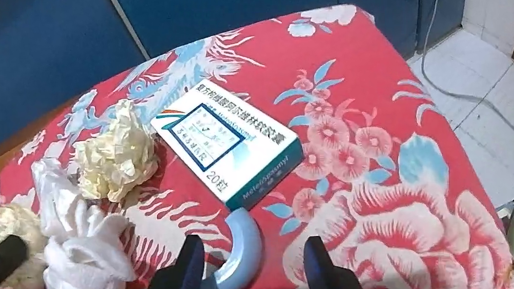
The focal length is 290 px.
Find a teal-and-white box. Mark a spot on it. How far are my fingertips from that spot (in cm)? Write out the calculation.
Where the fingertips would meet: at (255, 250), depth ~ 12.9 cm
Teal-and-white box: at (232, 146), depth ~ 15.0 cm
Forward = object depth - fingertip depth = 15.0 - 12.9 = 2.1 cm
Right of the fingertips ~ -1.1 cm
Down from the fingertips ~ -4.8 cm
Total distance = sqrt(forward**2 + right**2 + down**2) = sqrt(2.1**2 + (-1.1)**2 + (-4.8)**2) = 5.4 cm
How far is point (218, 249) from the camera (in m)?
0.142
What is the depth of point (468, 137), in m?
0.710
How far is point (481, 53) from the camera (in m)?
0.868
